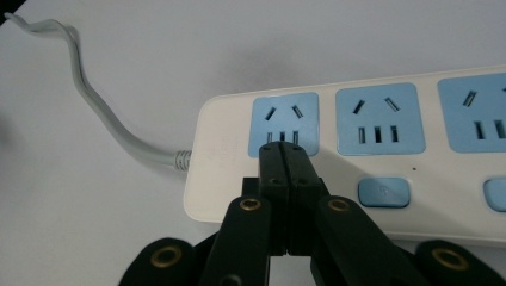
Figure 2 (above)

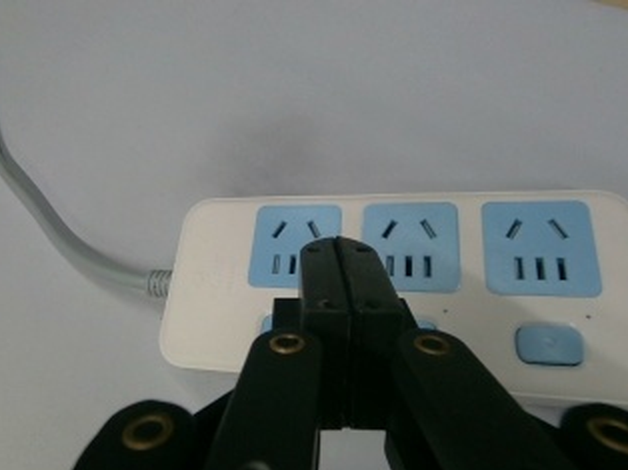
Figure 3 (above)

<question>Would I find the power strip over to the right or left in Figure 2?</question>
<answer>right</answer>
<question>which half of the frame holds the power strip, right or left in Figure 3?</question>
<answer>right</answer>
